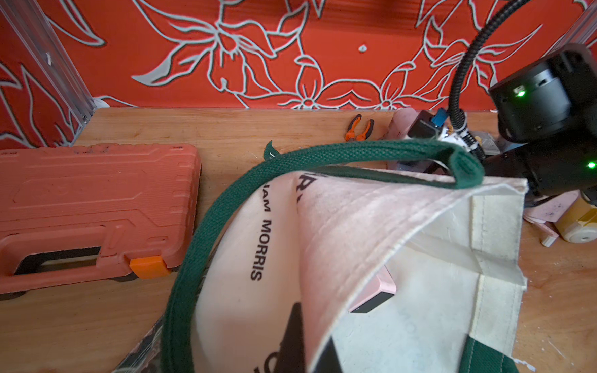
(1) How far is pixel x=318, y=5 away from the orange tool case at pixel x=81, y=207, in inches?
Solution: 19.9in
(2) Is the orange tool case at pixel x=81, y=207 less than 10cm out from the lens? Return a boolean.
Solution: False
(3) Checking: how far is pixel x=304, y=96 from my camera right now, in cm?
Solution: Around 58.4cm.
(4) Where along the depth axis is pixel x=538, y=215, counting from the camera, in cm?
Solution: Somewhere near 39.2cm.
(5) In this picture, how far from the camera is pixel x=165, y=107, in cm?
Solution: Roughly 54.7cm from the viewpoint.
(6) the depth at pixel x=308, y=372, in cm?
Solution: It's 6.1cm away.
